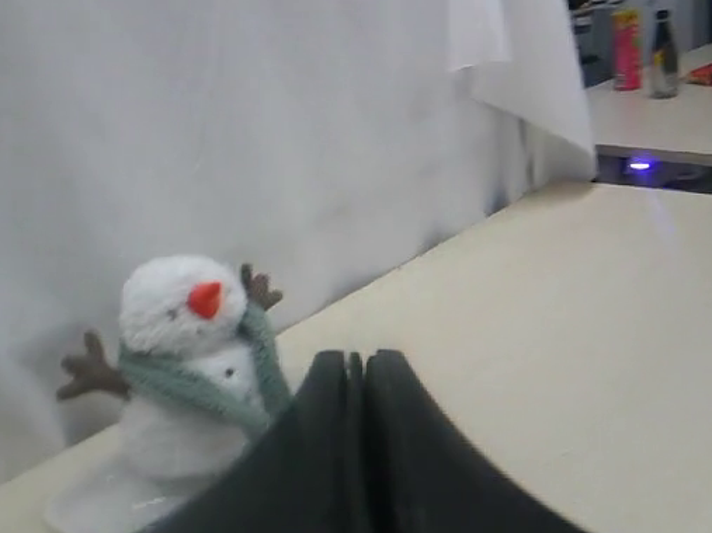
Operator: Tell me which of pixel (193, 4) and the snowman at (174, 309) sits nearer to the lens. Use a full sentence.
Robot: Depth-wise, of pixel (193, 4) and the snowman at (174, 309), the nearer is the snowman at (174, 309).
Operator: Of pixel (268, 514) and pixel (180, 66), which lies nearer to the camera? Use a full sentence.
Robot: Between pixel (268, 514) and pixel (180, 66), the one that comes first in depth is pixel (268, 514).
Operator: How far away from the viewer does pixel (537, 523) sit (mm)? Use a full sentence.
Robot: Pixel (537, 523) has a depth from the camera of 67 mm.
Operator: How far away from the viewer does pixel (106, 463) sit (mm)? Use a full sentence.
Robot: Pixel (106, 463) sits 653 mm from the camera.
